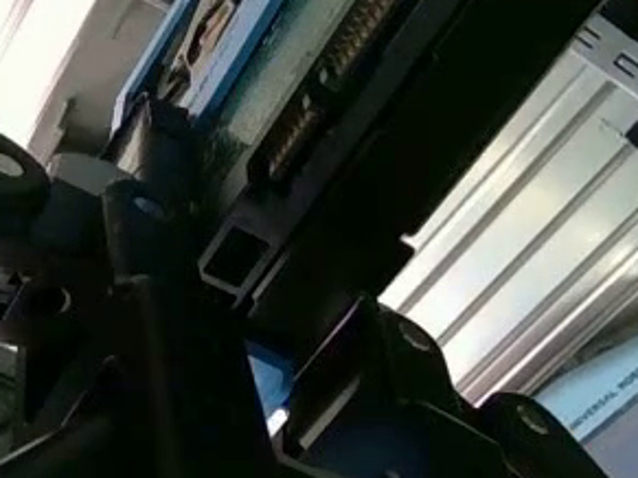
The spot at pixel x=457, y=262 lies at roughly 605 mm from the camera.
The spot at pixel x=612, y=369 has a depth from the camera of 616 mm.
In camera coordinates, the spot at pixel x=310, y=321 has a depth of 132 mm.
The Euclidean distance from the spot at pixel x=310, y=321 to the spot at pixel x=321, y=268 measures 9 mm.
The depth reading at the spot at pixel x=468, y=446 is 101 mm.
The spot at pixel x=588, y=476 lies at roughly 119 mm from the camera.
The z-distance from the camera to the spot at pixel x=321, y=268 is 129 mm.
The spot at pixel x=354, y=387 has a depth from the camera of 120 mm.
